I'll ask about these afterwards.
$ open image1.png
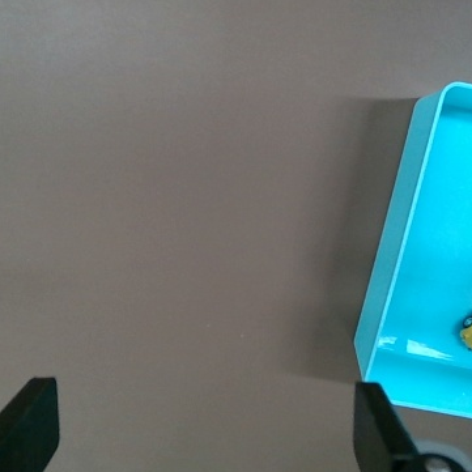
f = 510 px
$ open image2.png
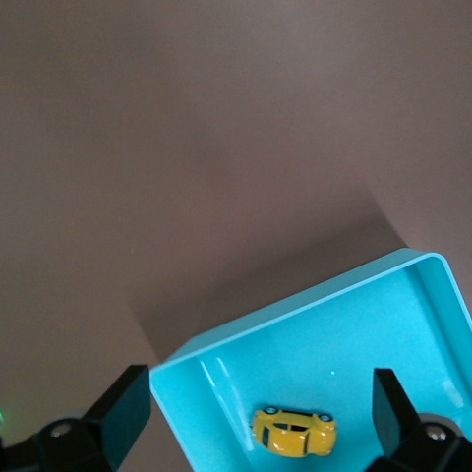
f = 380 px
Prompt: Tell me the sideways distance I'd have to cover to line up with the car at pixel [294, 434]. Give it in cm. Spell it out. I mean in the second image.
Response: two centimetres right

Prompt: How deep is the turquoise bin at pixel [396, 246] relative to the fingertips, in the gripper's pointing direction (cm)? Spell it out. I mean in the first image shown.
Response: thirty-two centimetres

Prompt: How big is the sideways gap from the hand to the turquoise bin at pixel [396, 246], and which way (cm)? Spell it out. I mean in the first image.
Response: sixteen centimetres right

